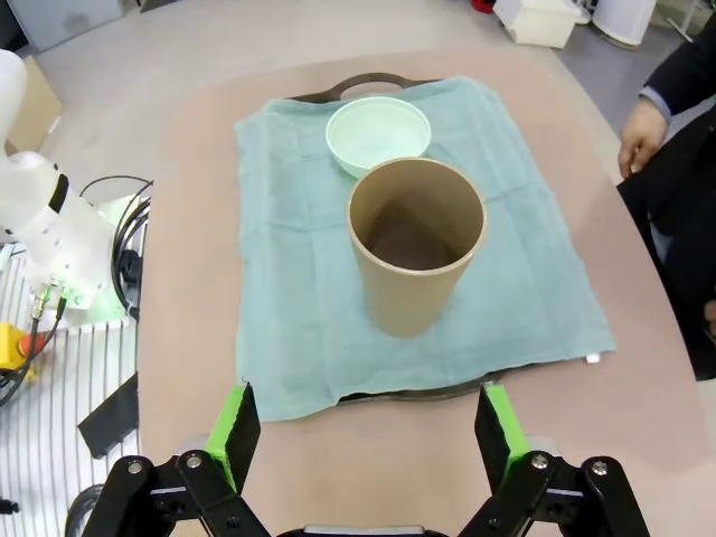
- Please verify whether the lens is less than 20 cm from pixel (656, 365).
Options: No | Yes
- No
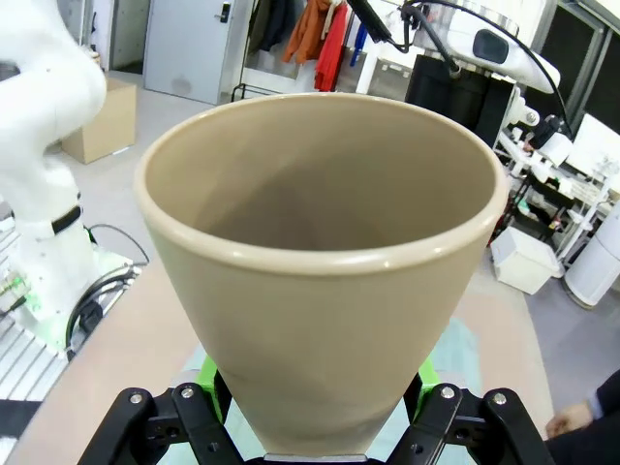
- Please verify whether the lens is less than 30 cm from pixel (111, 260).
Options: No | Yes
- No
